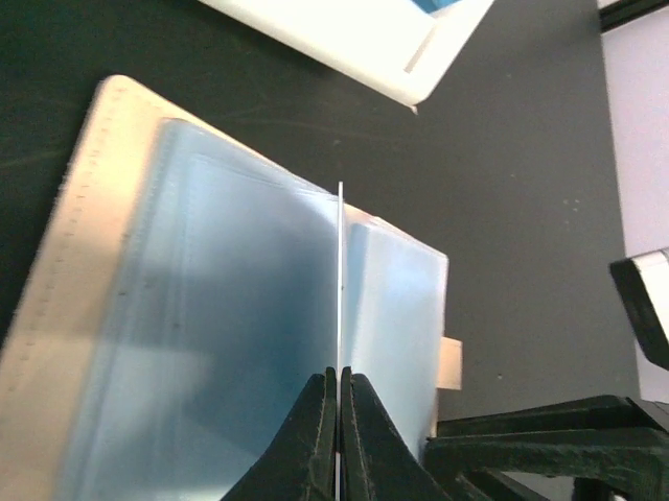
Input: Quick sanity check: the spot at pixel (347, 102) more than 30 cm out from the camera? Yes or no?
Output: No
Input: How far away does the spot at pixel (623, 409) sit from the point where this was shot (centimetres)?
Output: 15.8 cm
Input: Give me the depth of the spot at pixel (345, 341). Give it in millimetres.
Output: 145 mm
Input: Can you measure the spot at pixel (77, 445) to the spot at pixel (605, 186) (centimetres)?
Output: 61.1 cm
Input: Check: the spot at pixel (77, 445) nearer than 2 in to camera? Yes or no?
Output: No
